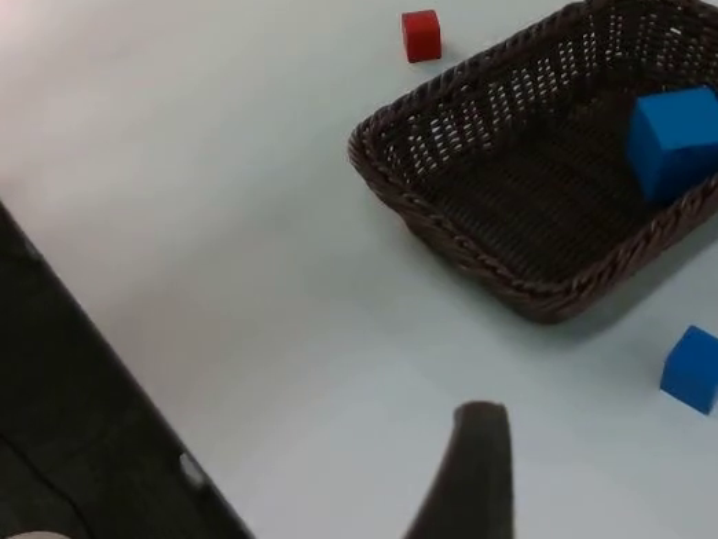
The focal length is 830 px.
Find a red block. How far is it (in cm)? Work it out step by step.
Pixel: (420, 26)
Opposite edges: (418, 11), (425, 60)
Apparent span = √((425 − 418)² + (60 − 11)²) = 49 px
Physical span ≈ 4.0 cm
Distance = focal length × physical span / apparent span = 830 × 4.0 / 49 = 67.8 cm
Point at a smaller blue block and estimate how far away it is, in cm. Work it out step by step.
Pixel: (698, 370)
Opposite edges: (680, 399), (716, 339)
Apparent span = √((716 − 680)² + (399 − 339)²) = 70 px
Physical span ≈ 3.9 cm
Distance = focal length × physical span / apparent span = 830 × 3.9 / 70 = 46.2 cm
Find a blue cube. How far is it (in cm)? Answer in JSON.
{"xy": [682, 139], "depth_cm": 52.1}
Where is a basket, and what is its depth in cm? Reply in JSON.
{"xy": [499, 161], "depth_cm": 59.1}
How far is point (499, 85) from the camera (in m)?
0.583
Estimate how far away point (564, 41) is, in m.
0.609
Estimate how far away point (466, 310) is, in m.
0.513
